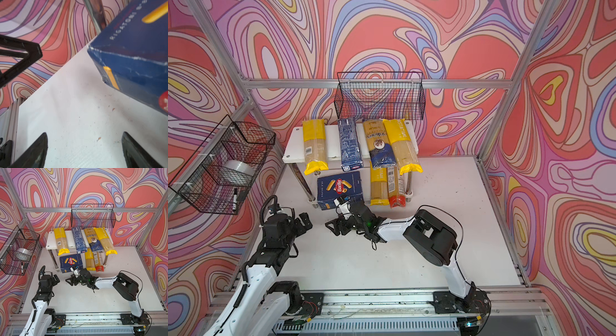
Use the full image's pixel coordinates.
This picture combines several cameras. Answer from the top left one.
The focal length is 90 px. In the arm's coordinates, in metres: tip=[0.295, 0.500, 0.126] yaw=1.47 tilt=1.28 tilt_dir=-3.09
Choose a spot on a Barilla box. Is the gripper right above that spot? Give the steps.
Barilla box: at (165, 50)
Where the gripper would land: (111, 155)
Offset right in the image: about 0.088 m
Offset up in the image: about 0.036 m
Image right, in the arm's axes = (cos(yaw), sin(yaw)) = (cos(1.47), sin(1.47)) = (0.101, 0.995)
Image up, in the arm's axes = (-sin(yaw), cos(yaw)) = (-0.995, 0.101)
Move = offset right * image right + offset up * image up = 0.088 * (0.101, 0.995) + 0.036 * (-0.995, 0.101) = (-0.027, 0.091) m
New position = tip + move = (0.295, 0.500) + (-0.027, 0.091) = (0.268, 0.591) m
Length of the move = sqrt((-0.027)^2 + 0.091^2) = 0.095 m
Lined up (within 0.02 m)? 0.095 >= 0.02, so no
